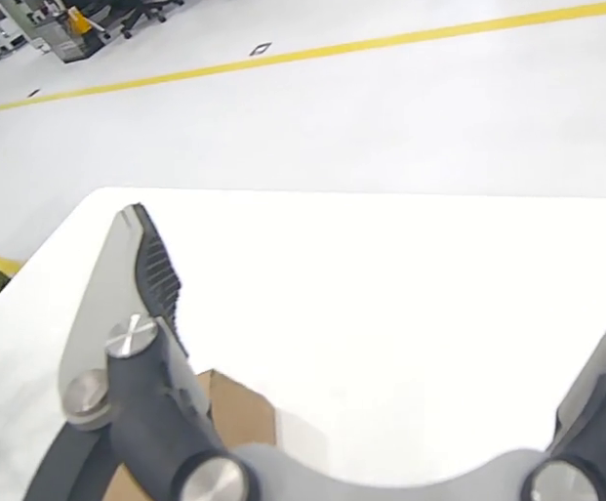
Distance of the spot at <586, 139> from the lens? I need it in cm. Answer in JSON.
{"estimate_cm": 110}
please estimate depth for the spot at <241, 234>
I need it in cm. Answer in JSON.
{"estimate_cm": 57}
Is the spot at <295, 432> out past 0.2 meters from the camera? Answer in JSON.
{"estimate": true}
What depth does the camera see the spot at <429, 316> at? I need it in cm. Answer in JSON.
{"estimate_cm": 38}
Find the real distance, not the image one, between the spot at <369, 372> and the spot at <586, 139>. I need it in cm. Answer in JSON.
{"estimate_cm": 107}
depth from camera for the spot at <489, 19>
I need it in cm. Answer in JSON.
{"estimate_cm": 167}
